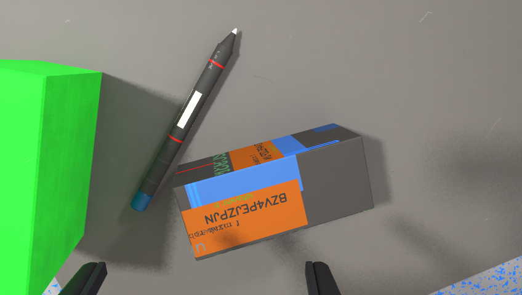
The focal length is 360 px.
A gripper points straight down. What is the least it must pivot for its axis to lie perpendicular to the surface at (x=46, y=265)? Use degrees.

90

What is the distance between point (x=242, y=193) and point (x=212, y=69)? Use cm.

7.5

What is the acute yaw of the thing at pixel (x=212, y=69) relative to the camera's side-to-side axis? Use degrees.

59

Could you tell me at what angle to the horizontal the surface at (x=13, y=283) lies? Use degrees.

0

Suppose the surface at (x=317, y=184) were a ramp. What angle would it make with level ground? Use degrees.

0

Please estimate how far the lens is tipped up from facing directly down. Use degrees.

16

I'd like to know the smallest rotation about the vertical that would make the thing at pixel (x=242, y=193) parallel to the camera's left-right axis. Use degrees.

14

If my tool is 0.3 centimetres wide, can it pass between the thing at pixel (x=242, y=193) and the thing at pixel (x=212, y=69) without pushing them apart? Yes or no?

Yes

